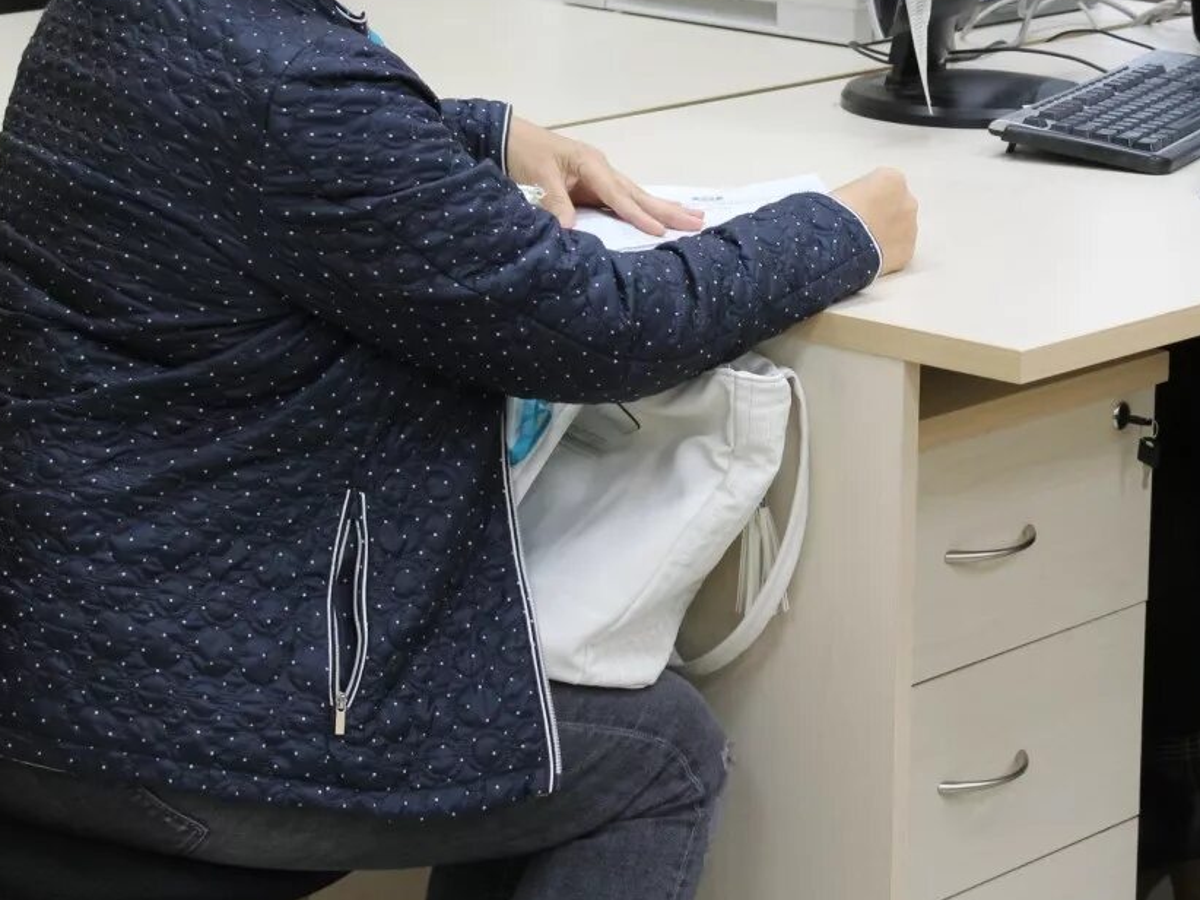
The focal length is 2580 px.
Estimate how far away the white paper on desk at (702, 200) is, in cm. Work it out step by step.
Edges: (601, 243), (816, 175)
True size ≈ 16.2 cm
Size in pixels = √((816 − 601)² + (243 − 175)²) = 225 px
Depth = focal length × true size ÷ size in pixels = 2580 × 16.2 ÷ 225 = 185.8 cm
